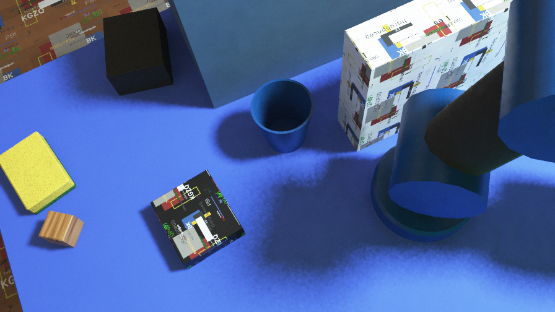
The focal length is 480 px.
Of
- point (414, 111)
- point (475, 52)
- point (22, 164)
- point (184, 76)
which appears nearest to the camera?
point (414, 111)

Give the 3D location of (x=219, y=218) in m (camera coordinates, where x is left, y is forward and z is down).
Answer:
(0.070, 0.583, 0.075)

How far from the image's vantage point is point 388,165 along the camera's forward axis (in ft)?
1.931

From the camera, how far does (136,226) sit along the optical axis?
24.29 inches

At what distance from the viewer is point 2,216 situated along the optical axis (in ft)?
2.089

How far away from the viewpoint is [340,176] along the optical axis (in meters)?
0.625

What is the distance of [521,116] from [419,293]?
0.304 metres

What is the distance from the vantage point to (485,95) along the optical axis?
14.80 inches

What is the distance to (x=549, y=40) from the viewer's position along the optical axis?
0.307 meters

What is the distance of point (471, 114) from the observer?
1.295 feet

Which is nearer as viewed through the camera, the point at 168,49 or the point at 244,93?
the point at 244,93

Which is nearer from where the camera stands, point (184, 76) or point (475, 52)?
point (475, 52)

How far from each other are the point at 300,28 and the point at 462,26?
201 mm

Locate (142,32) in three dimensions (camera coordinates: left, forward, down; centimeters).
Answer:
(19.0, 68.2, -17.4)

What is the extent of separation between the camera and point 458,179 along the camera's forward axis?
1.438 feet

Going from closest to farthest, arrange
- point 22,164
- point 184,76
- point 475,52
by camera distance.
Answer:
point 475,52
point 22,164
point 184,76

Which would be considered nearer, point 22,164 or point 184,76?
point 22,164

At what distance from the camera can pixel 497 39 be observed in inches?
21.05

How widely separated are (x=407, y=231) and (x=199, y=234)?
0.796 ft

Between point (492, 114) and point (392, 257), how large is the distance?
25.8cm

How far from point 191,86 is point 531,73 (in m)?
0.487

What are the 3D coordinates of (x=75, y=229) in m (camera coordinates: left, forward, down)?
(0.252, 0.606, 0.092)

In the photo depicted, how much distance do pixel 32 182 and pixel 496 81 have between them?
1.822 ft
